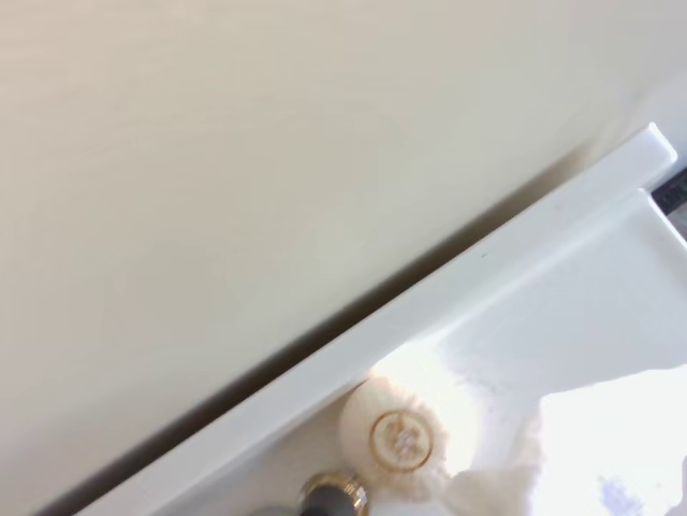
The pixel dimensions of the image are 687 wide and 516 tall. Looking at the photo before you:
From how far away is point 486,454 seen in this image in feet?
0.96

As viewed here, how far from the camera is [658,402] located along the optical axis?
29.6cm

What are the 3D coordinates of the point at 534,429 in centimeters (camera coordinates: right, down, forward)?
(8.3, 7.6, 29.5)

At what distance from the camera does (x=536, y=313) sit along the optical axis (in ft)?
1.01

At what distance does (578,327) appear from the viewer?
0.31 metres

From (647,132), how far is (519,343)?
10.8 centimetres

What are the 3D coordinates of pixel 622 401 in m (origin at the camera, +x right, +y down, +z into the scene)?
(0.123, 0.064, 0.297)

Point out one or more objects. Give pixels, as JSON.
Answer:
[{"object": "pale round shell", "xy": [397, 434]}]

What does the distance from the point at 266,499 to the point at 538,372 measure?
0.14m

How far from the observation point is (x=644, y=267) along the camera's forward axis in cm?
30.8

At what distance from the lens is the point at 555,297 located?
1.013 ft

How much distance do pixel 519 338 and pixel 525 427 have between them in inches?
1.60

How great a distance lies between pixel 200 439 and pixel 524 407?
0.14 m

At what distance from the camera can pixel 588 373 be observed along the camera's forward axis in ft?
0.99

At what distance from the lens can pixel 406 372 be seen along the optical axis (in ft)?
0.94
